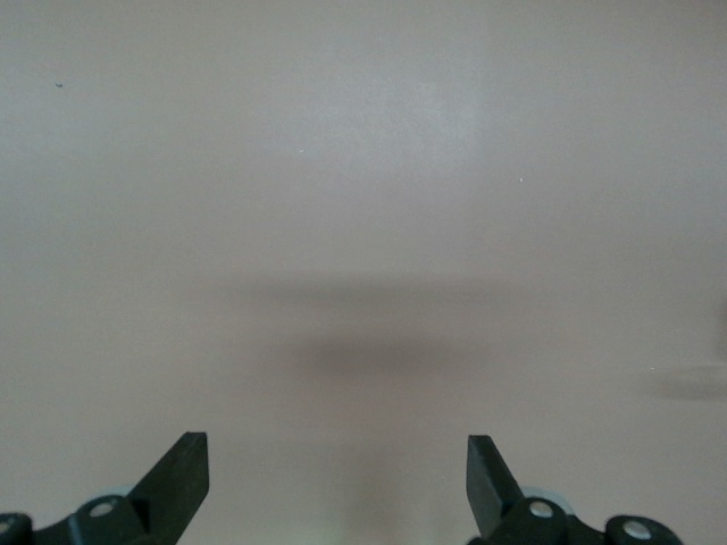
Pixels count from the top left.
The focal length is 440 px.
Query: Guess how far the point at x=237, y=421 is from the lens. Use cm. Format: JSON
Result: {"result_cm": 63.0}
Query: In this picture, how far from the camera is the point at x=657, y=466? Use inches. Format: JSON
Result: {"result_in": 24.0}
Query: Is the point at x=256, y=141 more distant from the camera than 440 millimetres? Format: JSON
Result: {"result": true}
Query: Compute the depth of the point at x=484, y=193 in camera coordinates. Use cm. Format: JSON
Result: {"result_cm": 55.2}
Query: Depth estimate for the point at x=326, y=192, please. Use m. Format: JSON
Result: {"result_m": 0.561}
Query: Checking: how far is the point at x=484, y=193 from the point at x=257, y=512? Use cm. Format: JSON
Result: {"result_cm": 56.5}
